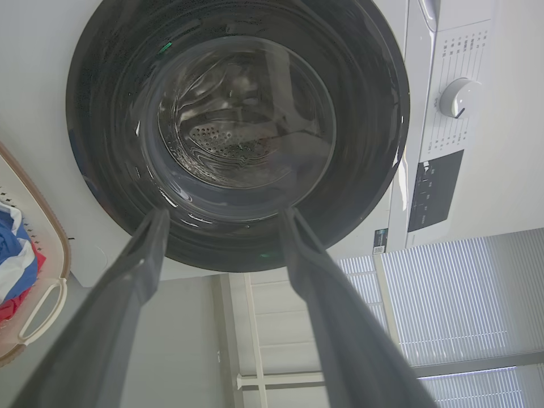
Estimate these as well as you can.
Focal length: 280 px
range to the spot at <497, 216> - 63.5 cm
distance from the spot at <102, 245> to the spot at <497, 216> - 84.3 cm
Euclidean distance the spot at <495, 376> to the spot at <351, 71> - 214.3 cm
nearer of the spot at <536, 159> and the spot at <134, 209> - the spot at <134, 209>
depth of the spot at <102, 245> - 54.9 cm
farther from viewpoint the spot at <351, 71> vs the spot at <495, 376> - the spot at <495, 376>
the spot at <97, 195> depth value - 42.3 cm
